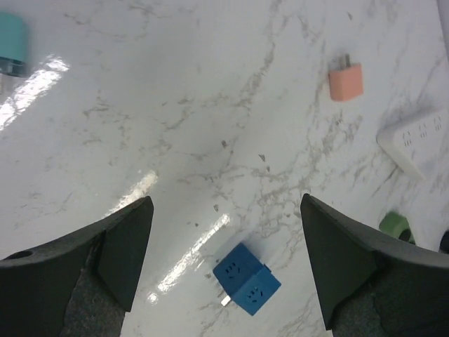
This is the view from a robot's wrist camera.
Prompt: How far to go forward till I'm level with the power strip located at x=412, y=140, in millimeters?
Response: 249 mm.

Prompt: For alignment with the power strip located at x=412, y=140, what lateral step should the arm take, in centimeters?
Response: Right: 31.2 cm.

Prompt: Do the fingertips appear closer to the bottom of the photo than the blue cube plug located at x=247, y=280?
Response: No.

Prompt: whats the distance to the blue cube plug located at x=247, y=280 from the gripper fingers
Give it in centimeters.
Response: 23.3 cm.

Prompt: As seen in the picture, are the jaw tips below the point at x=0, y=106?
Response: Yes.

